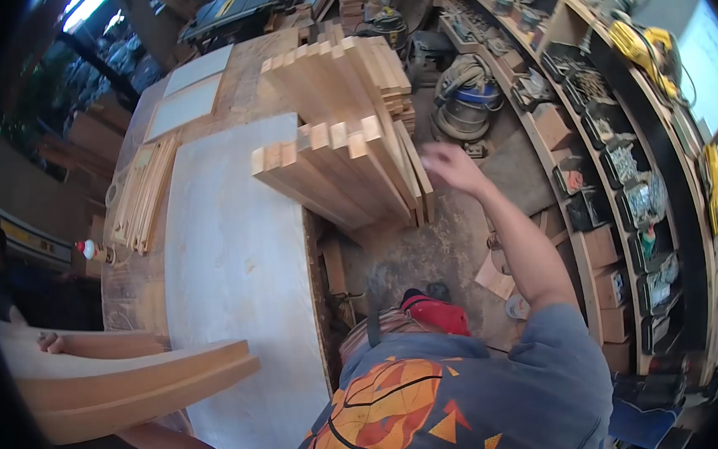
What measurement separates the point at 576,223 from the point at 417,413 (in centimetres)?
85.7

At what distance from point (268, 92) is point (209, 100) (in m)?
0.297

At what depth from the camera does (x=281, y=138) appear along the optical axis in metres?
0.699

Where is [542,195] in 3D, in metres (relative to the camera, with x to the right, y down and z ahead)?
(0.915, -0.137, 1.043)

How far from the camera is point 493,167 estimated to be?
140.6 cm

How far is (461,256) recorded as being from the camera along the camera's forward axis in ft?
4.622

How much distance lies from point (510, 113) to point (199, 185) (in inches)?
67.31

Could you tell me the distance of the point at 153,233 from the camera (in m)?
0.650

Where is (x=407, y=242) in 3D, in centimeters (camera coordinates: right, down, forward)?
(28.0, 10.5, 147.2)

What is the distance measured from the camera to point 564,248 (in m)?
1.018

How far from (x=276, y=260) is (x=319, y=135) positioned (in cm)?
31.7

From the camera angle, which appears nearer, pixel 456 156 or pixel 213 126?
pixel 456 156

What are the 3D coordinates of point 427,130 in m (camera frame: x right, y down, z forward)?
(0.452, -0.617, 1.583)

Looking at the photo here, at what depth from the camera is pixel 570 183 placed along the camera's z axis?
0.731m

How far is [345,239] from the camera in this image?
138.7 cm

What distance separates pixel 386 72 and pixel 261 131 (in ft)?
1.983

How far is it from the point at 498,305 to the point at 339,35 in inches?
68.59

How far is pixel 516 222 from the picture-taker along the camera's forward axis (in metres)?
0.356

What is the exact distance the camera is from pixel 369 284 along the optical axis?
139.7 cm
